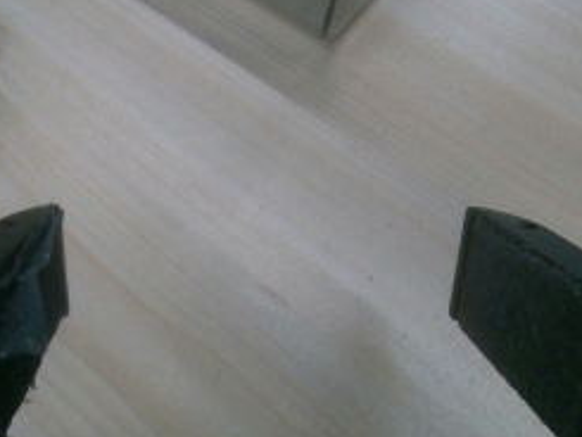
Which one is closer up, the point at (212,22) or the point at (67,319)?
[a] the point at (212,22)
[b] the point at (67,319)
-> [b] the point at (67,319)
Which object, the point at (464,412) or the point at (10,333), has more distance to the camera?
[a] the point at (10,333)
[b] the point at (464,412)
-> [b] the point at (464,412)
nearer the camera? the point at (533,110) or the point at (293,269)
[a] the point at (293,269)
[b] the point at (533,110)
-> [a] the point at (293,269)
